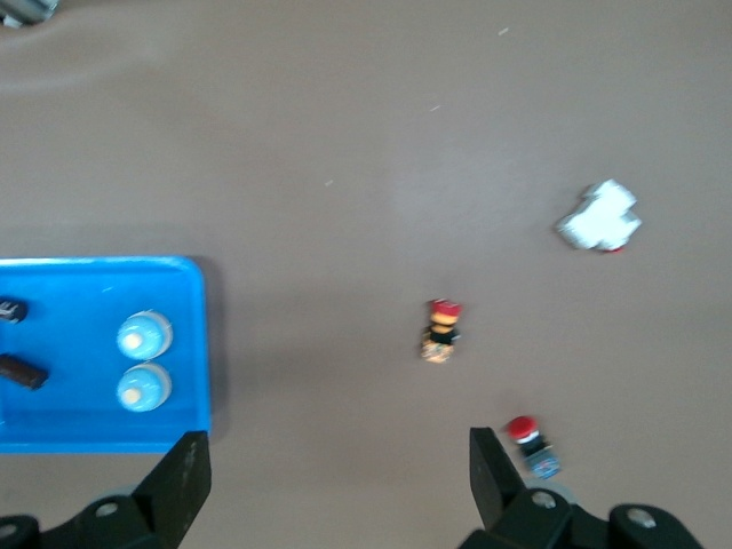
Q1. I need to know if pixel (270, 198) is closer than 0.95 m to the camera.
A1. yes

Q2. distance camera pixel (637, 283)
(Unit: meters) Roughly is fine.
A2. Roughly 0.58 m.

Q3. How far back from the lens is pixel (124, 350)? (Unit: meters) Roughly is fine.
A3. 0.57 m or so.

Q4. Tell me the distance from the viewpoint to pixel (615, 190). (Unit: meters) Roughly is fine.
A4. Looks like 0.54 m.

Q5. distance from camera to pixel (326, 66)? (Unit: meters) Roughly is fine.
A5. About 0.57 m from the camera.

Q6. What depth would a depth sensor at the camera report for pixel (609, 156)? (Unit: meters) Roughly is fine.
A6. Maybe 0.57 m.

Q7. At what distance from the camera does pixel (4, 356) appear? (Unit: meters) Roughly is fine.
A7. 0.59 m.

